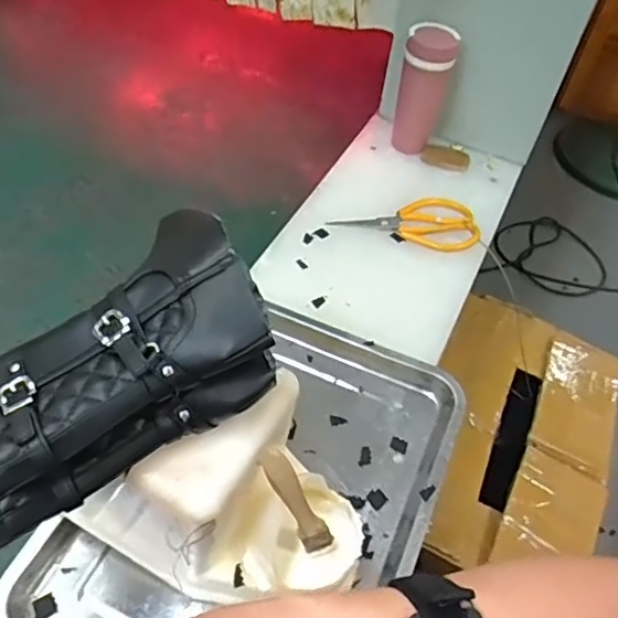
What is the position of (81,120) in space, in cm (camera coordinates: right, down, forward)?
(-36.5, -30.1, 101.3)

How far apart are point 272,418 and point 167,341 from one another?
109mm

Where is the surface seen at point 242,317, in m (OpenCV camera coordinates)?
(-0.039, 0.005, 0.372)

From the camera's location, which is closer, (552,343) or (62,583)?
(62,583)

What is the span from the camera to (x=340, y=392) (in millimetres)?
644

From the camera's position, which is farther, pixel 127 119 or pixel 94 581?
pixel 127 119

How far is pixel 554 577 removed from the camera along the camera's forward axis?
1.010ft

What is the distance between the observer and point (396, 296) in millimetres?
750

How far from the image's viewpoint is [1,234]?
2.705 feet

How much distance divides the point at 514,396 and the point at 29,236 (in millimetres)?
930

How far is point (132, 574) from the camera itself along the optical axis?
524 millimetres

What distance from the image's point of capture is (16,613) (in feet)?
1.590

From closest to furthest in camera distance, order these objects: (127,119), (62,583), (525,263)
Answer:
(62,583) → (127,119) → (525,263)

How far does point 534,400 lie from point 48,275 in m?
0.939

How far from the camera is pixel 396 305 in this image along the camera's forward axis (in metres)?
0.742

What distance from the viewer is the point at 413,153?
95.2 cm

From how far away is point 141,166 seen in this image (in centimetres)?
96.5

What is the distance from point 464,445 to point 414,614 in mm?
946

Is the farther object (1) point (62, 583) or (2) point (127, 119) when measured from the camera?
(2) point (127, 119)

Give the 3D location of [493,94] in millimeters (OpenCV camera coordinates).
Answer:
(313, -364, 1072)

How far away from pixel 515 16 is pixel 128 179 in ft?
2.093

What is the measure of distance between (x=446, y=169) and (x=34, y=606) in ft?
2.419

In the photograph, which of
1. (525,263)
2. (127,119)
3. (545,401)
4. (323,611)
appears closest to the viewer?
(323,611)
